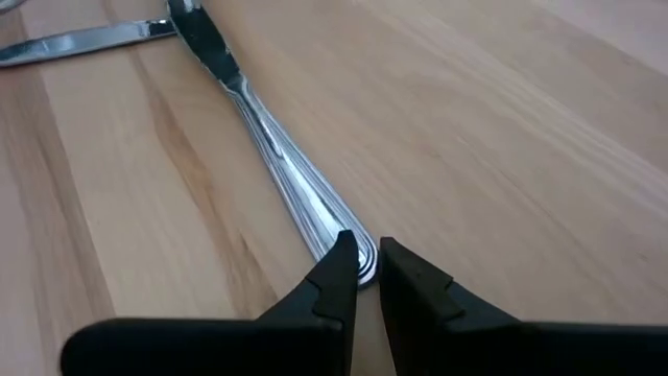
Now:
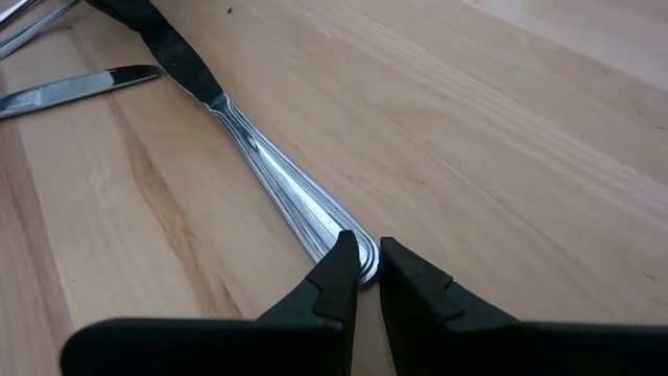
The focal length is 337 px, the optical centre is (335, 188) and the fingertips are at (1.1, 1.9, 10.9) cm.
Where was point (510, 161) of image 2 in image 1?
[523, 142]
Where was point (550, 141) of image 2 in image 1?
[564, 126]
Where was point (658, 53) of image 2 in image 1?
out of view
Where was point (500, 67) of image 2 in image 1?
[522, 49]
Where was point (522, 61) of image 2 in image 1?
[544, 44]
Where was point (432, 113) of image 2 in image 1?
[448, 88]
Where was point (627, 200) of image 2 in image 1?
[631, 186]
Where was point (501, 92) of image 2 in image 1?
[521, 74]
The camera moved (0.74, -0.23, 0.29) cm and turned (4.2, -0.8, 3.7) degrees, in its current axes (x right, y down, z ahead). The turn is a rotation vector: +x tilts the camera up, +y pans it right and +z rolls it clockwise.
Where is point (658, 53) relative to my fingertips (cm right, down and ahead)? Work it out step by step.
In image 1: out of view, so can't triangulate
Depth ≈ 13.3 cm
Right of the camera ≈ 12.9 cm
Down from the camera ≈ -5.4 cm
Offset = (right, down, depth) - fingertips = (12.9, -5.4, 13.3) - (1.1, 1.9, 10.9) = (11.8, -7.3, 2.4) cm
Between the fingers? no
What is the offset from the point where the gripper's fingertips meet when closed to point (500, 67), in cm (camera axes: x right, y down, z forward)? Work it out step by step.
In image 1: (522, 49)
Lens distortion: small, but the parallax is too slight for a reliable depth
Depth ≈ 13.6 cm
Right of the camera = (x - centre x) · depth / focal length = (500 - 335) · 13.6 / 337 = 6.7 cm
Down from the camera = (y - centre y) · depth / focal length = (67 - 188) · 13.6 / 337 = -4.9 cm
Offset = (right, down, depth) - fingertips = (6.7, -4.9, 13.6) - (1.1, 1.9, 10.9) = (5.6, -6.8, 2.7) cm
Between the fingers? no
